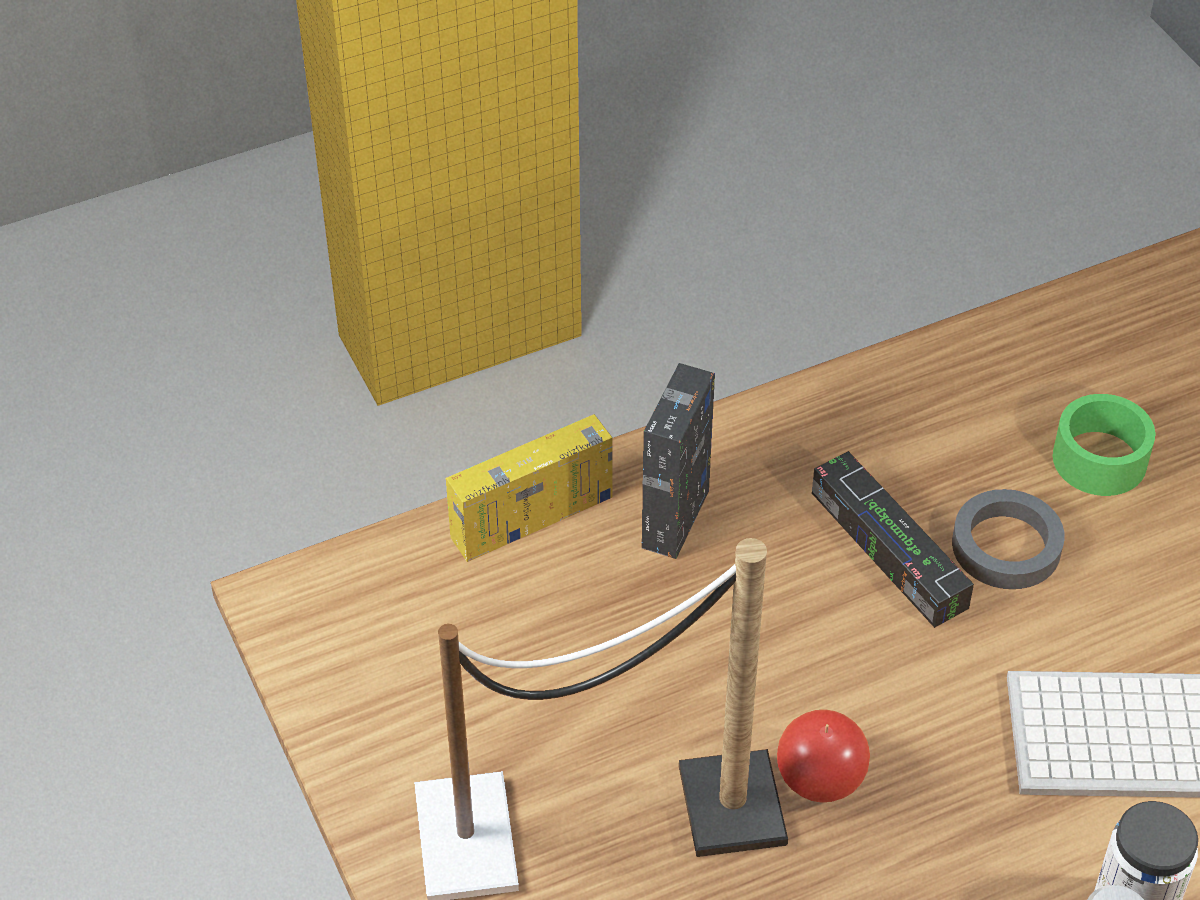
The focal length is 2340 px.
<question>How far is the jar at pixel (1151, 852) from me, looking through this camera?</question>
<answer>193cm.</answer>
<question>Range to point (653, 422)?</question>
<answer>218cm.</answer>
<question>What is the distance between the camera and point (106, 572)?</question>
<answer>349cm.</answer>
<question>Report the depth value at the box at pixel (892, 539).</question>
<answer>227cm.</answer>
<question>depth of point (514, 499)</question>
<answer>227cm.</answer>
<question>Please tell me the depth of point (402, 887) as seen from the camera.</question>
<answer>206cm.</answer>
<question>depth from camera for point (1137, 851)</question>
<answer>193cm.</answer>
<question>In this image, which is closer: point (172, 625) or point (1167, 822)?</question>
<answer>Point (1167, 822).</answer>
